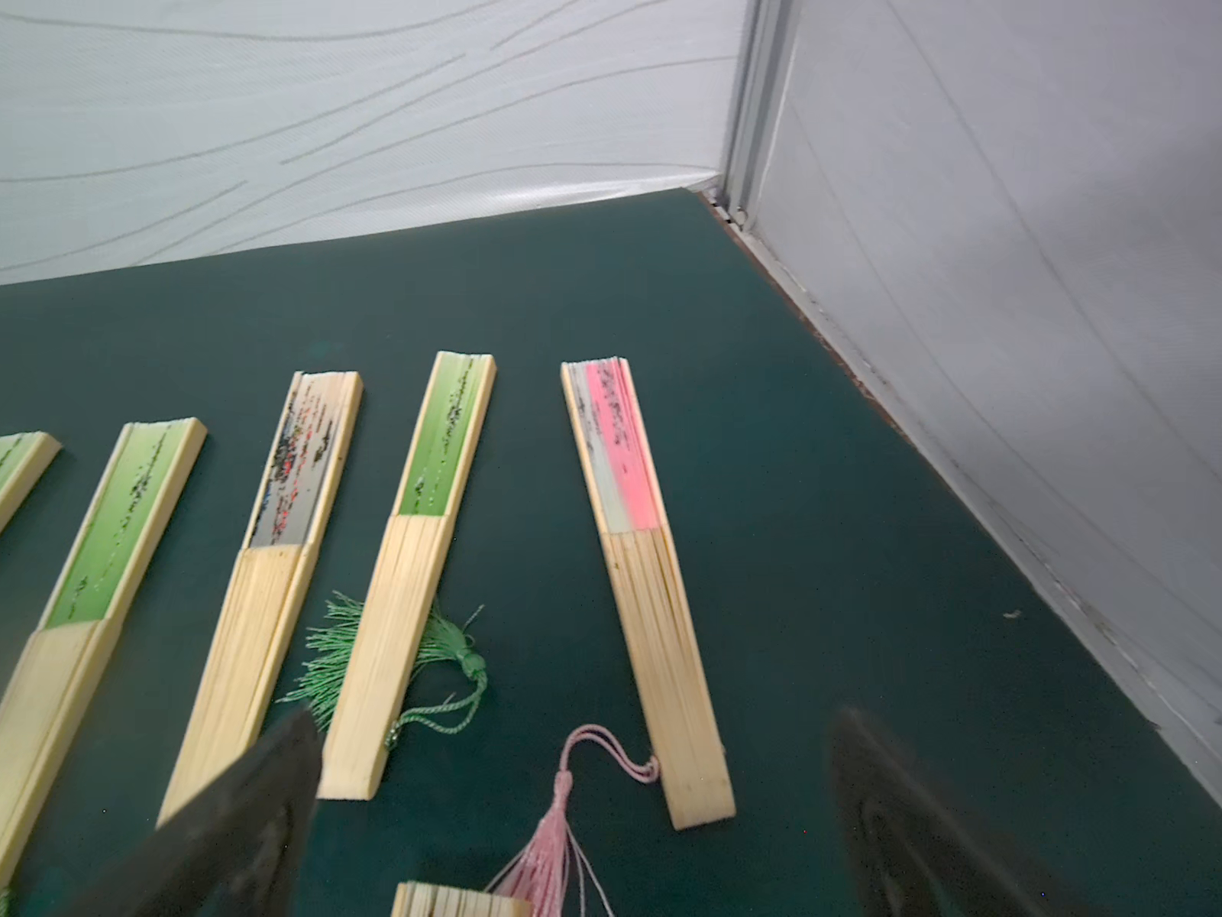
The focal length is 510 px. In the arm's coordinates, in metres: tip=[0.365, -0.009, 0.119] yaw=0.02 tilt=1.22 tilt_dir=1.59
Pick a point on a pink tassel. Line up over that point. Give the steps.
Pink tassel: pixel (532, 880)
Spot straight below the gripper: (560, 845)
Error right in the image ≈ -0.009 m
Error up in the image ≈ -0.009 m
Image right, in the arm's axes = (cos(yaw), sin(yaw)) = (cos(0.02), sin(0.02)) = (1.000, 0.020)
Image up, in the arm's axes = (-sin(yaw), cos(yaw)) = (-0.020, 1.000)
Move = error right * image right + error up * image up = -0.009 * (1.000, 0.020) + (-0.009) * (-0.020, 1.000) = (-0.009, -0.009) m
New position = tip + move = (0.365, -0.009) + (-0.009, -0.009) = (0.356, -0.018) m
Distance to move = sqrt((-0.009)^2 + (-0.009)^2) = 0.013 m
Already lined up (within 0.02 m)? 0.013 < 0.02, so yes
